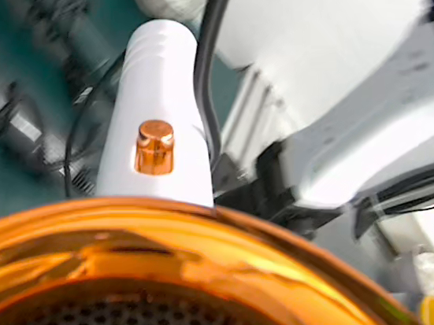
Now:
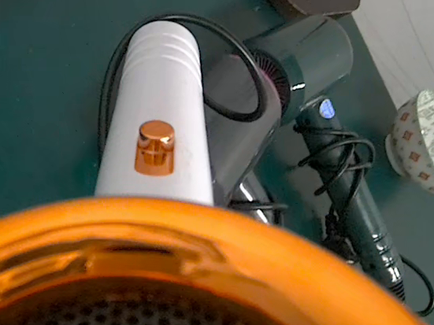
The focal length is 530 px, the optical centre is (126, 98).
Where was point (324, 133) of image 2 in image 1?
out of view
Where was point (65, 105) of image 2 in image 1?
out of view
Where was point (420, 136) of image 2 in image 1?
out of view
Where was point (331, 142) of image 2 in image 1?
out of view
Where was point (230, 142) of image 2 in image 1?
out of view
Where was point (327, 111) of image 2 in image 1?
out of view
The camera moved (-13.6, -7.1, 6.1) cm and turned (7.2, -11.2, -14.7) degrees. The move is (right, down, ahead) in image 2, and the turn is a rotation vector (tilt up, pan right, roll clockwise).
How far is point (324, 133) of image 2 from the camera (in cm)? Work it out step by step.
Same point in image 1: out of view, so can't triangulate
Depth by eye ≈ 46.0 cm
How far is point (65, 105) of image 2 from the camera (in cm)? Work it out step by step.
Same point in image 1: out of view, so can't triangulate
Depth by eye ≈ 34.5 cm
